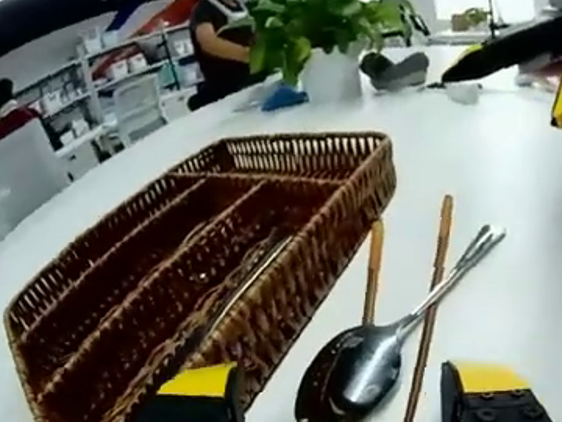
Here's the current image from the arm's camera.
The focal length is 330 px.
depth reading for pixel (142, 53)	3659 millimeters.
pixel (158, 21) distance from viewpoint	3877 millimeters.
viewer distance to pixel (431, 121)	451 millimeters.
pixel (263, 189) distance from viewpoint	280 millimeters.
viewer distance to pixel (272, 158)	398 millimeters.
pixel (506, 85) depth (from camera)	562 millimeters.
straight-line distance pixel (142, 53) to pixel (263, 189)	4327 millimeters.
